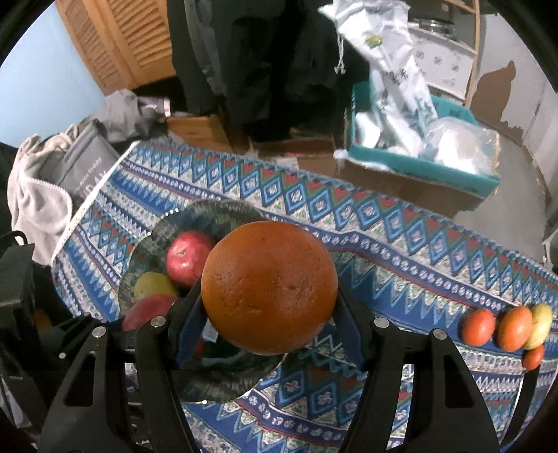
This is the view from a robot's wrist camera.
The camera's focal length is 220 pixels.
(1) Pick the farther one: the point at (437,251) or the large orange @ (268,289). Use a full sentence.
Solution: Given the point at (437,251) and the large orange @ (268,289), the farther one from the lens is the point at (437,251).
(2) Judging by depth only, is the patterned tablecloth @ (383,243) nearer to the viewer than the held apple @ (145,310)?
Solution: No
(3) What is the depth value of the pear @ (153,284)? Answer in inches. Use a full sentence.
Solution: The distance between the lens and the pear @ (153,284) is 8.6 inches.
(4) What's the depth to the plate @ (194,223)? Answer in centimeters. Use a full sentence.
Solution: Measured from the camera, the plate @ (194,223) is 31.7 centimeters away.
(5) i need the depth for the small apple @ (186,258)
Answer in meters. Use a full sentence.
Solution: The depth of the small apple @ (186,258) is 0.229 meters.
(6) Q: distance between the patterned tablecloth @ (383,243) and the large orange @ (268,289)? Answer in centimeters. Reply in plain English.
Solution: Straight-line distance, the patterned tablecloth @ (383,243) to the large orange @ (268,289): 18.6 centimeters.
